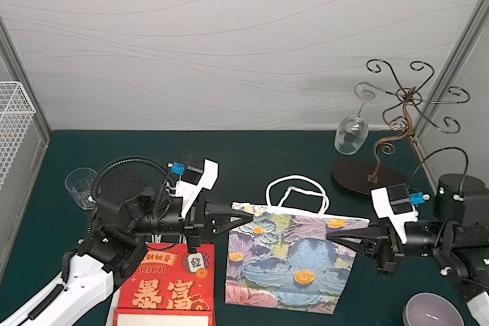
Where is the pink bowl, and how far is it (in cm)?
(431, 321), 84.6 cm
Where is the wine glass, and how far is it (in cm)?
(351, 133), 96.6 cm
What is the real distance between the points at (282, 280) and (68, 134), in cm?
85.6
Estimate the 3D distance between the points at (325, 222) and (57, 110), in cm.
92.8
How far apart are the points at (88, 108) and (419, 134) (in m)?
1.046
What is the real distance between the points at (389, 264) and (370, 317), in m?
0.367
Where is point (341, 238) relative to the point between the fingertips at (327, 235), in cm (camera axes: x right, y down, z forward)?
1.9, 0.1, -1.2
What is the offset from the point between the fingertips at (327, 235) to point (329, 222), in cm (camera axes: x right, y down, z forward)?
-0.5, -2.6, -3.0
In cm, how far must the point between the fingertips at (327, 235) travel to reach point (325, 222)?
4.2
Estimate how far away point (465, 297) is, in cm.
51.3
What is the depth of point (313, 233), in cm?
61.8
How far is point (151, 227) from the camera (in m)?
0.600
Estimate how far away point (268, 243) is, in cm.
65.0
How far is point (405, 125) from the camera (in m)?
0.931
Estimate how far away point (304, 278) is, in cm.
68.6
